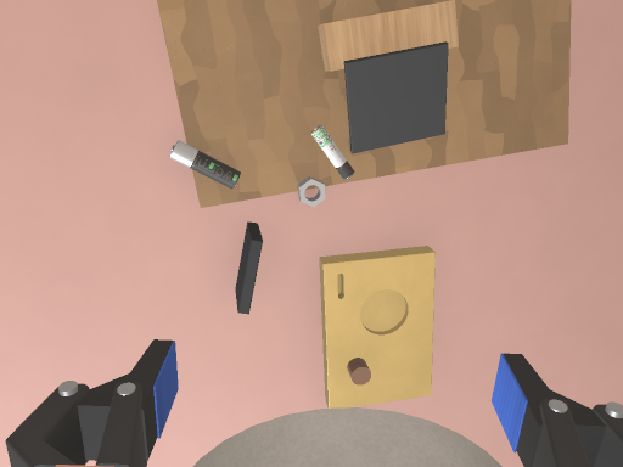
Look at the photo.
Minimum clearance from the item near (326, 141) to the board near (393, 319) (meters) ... 0.064
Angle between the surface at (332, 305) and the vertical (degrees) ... 90
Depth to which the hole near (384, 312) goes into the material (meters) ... 0.006
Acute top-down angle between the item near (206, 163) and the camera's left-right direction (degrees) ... 30
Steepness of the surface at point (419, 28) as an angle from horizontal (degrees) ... 0
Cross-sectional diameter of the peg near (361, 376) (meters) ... 0.017
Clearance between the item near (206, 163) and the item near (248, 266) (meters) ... 0.030
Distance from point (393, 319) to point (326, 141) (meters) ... 0.161
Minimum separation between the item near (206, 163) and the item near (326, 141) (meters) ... 0.059
